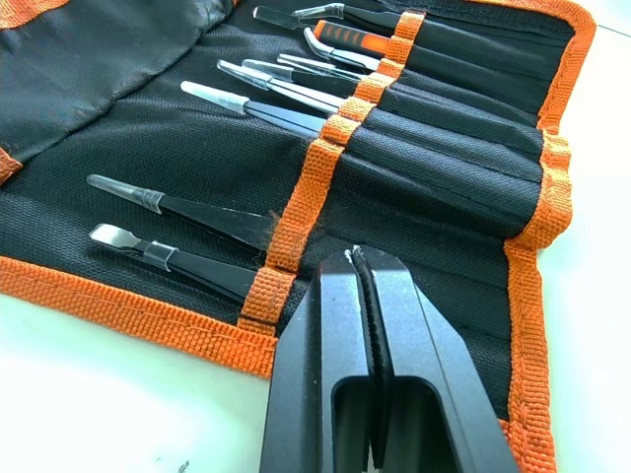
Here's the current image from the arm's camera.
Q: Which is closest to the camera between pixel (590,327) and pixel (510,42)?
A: pixel (590,327)
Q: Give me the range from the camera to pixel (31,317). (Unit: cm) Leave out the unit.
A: 9.9
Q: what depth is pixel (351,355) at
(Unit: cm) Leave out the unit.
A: 6.1
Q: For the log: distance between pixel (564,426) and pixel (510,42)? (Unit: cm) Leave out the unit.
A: 15.4
